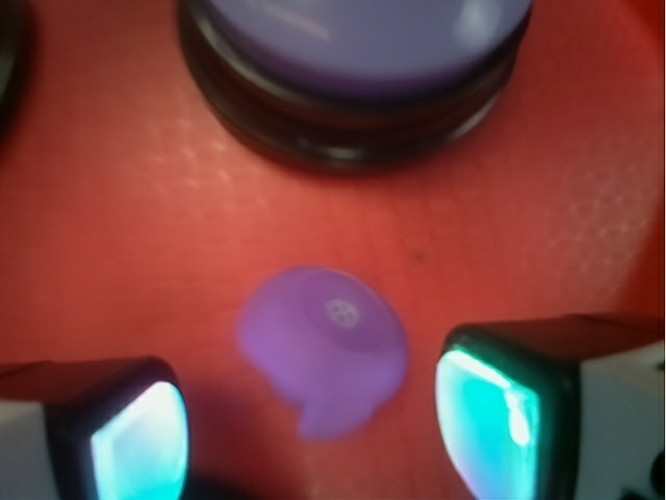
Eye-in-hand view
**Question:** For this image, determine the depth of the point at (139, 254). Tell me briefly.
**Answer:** 3.5 inches, roughly.

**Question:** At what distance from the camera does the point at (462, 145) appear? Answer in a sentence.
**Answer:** Its depth is about 3.6 inches.

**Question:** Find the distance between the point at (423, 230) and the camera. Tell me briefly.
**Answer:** Roughly 3.5 inches from the viewpoint.

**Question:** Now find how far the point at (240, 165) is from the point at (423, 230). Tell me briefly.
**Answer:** Roughly 2.0 inches in a straight line.

